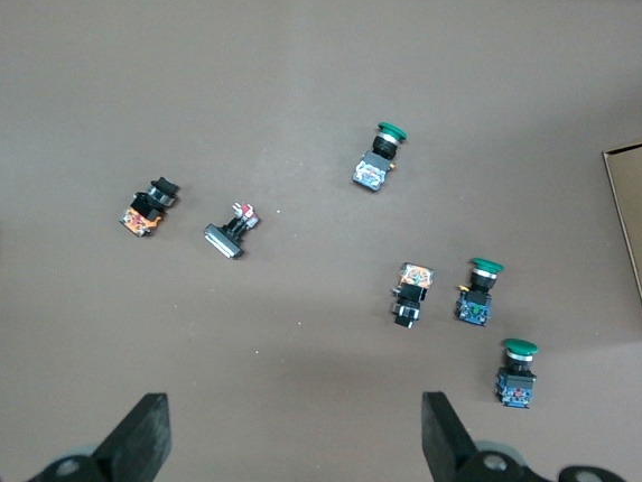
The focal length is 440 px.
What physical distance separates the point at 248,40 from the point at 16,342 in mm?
501

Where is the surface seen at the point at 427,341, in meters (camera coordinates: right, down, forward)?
(0.135, 0.127, 0.546)

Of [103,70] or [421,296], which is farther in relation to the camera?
[103,70]

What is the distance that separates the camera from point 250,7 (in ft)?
1.80

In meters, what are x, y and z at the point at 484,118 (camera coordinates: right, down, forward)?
(0.203, -0.152, 0.536)

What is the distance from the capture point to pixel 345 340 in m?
0.55

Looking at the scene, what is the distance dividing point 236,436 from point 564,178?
53.1 centimetres

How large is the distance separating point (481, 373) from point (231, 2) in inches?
22.27

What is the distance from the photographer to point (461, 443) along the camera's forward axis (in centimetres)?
11.4

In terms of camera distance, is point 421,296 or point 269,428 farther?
point 269,428

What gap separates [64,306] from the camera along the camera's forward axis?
57.1 centimetres

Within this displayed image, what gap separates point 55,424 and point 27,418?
0.04 m

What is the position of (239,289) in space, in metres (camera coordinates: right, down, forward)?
(-0.105, 0.063, 0.557)

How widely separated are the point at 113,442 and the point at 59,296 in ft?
1.76

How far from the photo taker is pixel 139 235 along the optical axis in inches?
21.45

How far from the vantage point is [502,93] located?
535 millimetres

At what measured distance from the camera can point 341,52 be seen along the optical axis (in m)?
0.54

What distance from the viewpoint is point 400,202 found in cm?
54.4

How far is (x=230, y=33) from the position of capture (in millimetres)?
551

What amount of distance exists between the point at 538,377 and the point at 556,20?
0.44 m
